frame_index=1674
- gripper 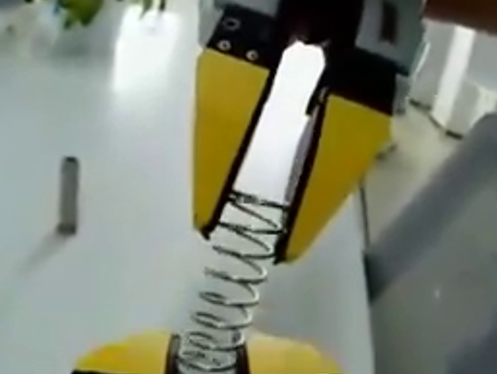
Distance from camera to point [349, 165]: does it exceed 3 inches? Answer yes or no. yes
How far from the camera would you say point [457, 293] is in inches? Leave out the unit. 10.4
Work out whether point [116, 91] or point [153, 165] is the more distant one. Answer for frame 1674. point [116, 91]
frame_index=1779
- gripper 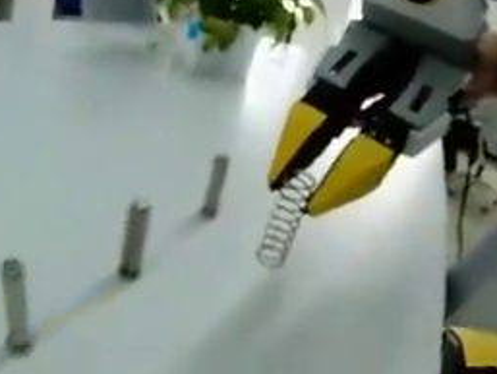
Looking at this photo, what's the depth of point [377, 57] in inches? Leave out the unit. 9.0
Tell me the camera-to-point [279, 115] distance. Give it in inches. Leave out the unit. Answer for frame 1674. 26.0
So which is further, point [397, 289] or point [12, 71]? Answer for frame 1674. point [12, 71]
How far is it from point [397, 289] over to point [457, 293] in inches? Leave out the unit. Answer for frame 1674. 2.5
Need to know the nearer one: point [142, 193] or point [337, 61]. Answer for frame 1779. point [337, 61]
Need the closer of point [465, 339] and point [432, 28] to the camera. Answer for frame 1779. point [465, 339]
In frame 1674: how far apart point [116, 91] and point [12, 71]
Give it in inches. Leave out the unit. 7.4
